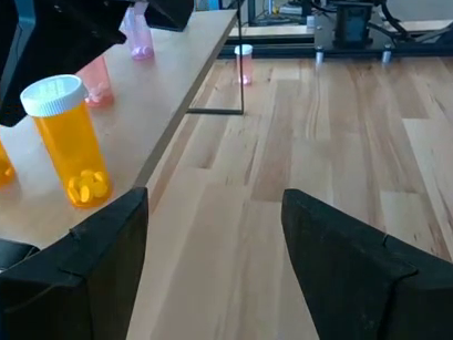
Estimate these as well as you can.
> For alignment with the white cap at (55, 94), is a rightward move of the end effector required? Yes or no?
No
> Report the distance the white cap at (55, 94) lies ahead of the fingertips along the gripper's heading. [cm] Leave out the unit.
5.7
> gripper cam: up or down to line up with the white cap at (55, 94)?
up
